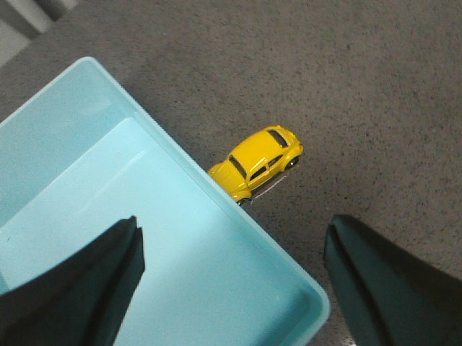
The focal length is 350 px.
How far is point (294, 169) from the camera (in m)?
0.365
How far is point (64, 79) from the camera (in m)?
0.348
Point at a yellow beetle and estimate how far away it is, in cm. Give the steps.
Position in the image: (271, 151)
Edge pixels: (242, 142), (269, 178)
Apparent size = √((269 - 242)² + (178 - 142)²) = 45 px
Physical size ≈ 4.5 cm
Depth = focal length × physical size / apparent size = 350 × 4.5 / 45 = 35.0 cm
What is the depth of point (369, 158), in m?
0.353
